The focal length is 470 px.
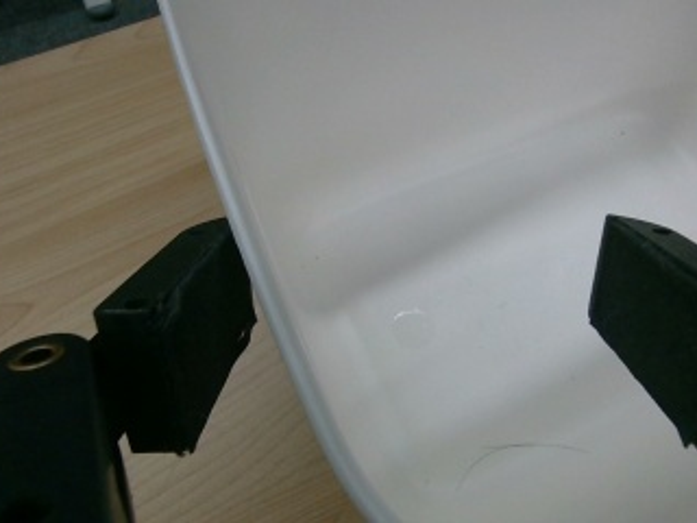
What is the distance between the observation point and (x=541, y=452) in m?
0.194

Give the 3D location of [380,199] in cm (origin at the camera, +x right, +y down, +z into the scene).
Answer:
(1.8, -3.4, 25.6)

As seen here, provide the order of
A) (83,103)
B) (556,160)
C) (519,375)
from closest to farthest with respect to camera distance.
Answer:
(519,375), (556,160), (83,103)

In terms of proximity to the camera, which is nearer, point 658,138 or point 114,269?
point 114,269

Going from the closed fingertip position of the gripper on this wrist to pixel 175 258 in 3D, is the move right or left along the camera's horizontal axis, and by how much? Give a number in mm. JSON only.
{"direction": "left", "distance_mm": 46}

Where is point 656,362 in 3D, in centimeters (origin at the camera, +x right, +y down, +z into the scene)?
(5.7, 1.9, 8.2)

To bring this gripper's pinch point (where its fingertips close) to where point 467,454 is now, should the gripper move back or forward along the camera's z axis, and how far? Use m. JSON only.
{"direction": "forward", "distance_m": 0.089}

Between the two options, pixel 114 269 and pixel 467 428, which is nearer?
pixel 467 428

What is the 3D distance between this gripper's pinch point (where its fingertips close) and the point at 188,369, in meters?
0.054

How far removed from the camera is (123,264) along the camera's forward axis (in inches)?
10.00

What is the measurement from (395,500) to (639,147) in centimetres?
24.6

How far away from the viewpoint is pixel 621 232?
3.58 inches

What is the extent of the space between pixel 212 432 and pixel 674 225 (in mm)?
259

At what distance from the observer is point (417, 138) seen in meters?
0.251

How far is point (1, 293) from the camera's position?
0.822 feet

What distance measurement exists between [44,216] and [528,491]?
0.278 metres

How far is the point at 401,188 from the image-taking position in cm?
25.9

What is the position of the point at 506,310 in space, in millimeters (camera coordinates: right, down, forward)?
(78, 24, 226)

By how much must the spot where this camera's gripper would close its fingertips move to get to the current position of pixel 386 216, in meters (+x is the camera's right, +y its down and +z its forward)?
(0.006, -0.019, 0.147)

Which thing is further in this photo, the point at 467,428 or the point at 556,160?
the point at 556,160

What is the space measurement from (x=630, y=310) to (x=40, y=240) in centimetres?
28.0

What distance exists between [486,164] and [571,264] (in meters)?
0.075

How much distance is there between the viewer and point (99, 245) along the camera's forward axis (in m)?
0.261

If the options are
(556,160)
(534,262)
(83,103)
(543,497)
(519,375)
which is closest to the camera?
(543,497)

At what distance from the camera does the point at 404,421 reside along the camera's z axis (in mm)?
203

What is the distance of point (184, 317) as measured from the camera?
79 mm

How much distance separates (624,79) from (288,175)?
0.207m
